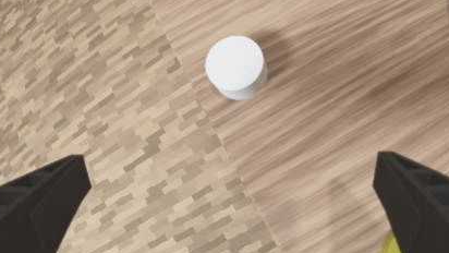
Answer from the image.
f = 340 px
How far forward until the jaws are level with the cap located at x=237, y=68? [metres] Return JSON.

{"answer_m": 0.078}

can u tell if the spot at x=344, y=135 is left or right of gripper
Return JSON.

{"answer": "right"}

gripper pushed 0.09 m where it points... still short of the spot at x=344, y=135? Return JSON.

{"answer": false}

